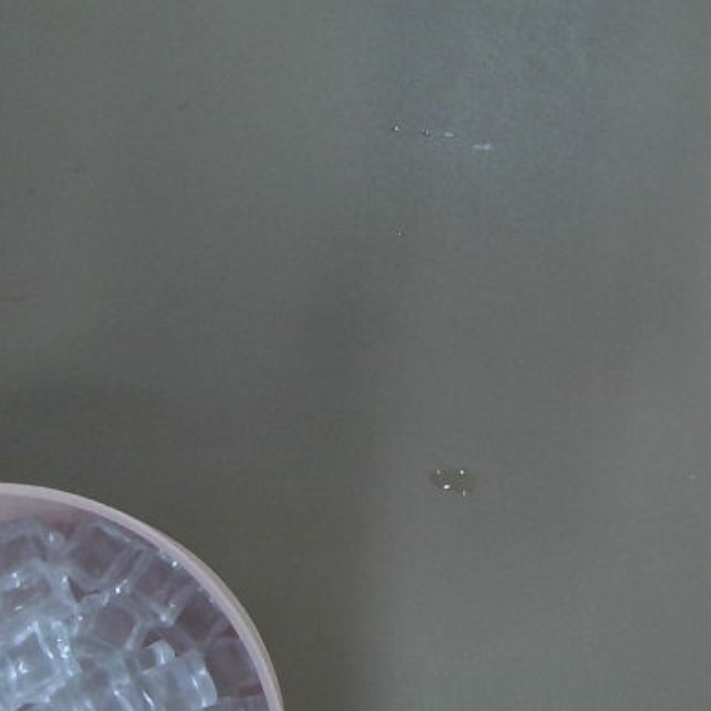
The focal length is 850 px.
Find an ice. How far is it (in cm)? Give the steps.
Location: (179, 688)
Endpoints: (147, 703), (207, 677)
Apparent size = √((207 − 147)² + (703 − 677)²) = 65 px
True size ≈ 2.4 cm
Distance from the camera = focal length × true size ÷ apparent size = 850 × 2.4 ÷ 65 = 31.4 cm
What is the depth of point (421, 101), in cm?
39.3
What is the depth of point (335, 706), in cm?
38.0
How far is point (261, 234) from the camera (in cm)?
38.7
